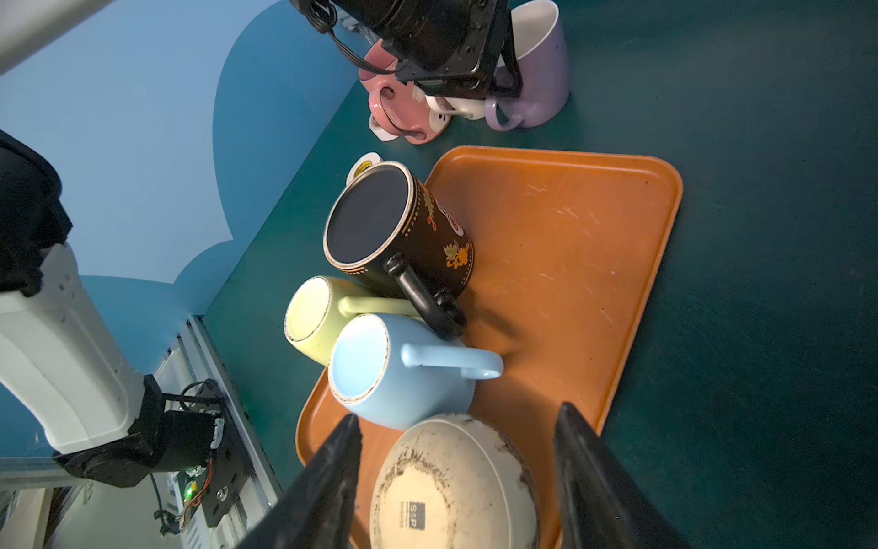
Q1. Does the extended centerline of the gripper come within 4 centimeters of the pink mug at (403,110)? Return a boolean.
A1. False

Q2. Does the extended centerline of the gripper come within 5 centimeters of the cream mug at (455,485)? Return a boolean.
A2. False

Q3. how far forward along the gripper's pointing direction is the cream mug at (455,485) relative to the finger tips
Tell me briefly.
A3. Estimated 3.5 centimeters.

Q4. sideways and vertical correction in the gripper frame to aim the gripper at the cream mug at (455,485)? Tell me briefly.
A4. You'd move 0.8 centimeters right and 8.9 centimeters down.

